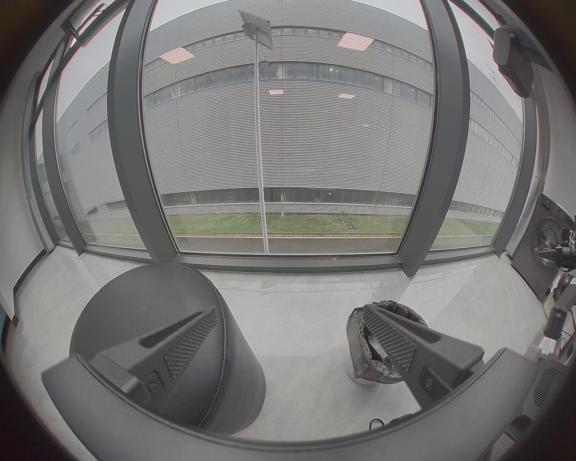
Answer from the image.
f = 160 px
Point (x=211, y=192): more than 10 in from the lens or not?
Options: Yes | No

Yes

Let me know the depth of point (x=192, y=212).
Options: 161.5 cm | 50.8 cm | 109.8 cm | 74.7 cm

74.7 cm

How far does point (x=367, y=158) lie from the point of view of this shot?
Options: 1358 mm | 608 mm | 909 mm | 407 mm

608 mm

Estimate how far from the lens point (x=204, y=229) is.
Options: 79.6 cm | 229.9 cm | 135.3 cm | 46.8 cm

79.6 cm

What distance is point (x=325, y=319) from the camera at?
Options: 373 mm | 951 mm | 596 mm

596 mm

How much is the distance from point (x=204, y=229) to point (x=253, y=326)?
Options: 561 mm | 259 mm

561 mm

